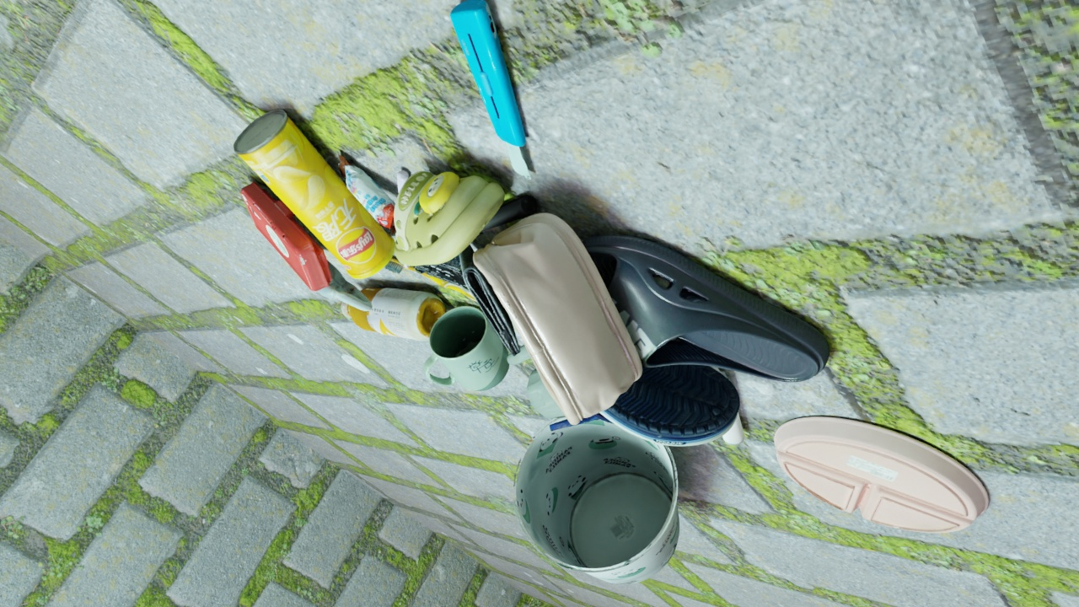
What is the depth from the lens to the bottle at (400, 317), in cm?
110.8
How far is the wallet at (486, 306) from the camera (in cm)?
86.4
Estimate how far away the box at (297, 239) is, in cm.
101.9
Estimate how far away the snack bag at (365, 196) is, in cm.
86.6
